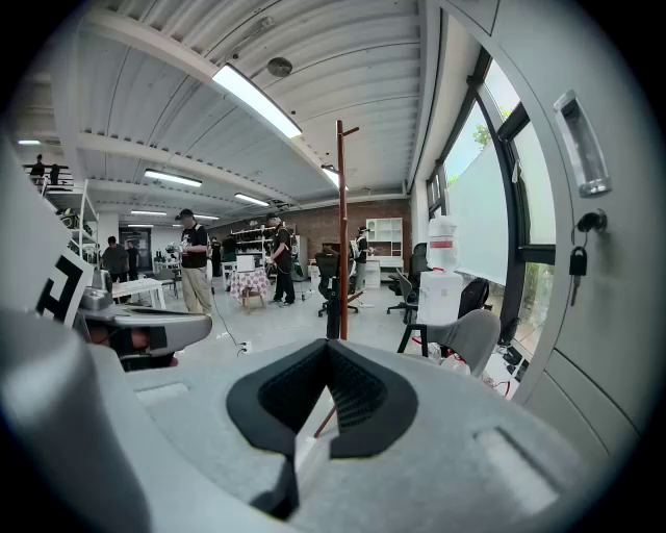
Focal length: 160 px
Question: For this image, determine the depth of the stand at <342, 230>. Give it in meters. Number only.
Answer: 0.68

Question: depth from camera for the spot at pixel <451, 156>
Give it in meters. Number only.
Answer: 1.71

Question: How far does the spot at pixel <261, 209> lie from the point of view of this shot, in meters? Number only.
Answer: 5.28

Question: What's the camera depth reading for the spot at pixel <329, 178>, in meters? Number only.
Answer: 3.15

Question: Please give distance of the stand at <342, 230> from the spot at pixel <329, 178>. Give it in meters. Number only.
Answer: 3.00

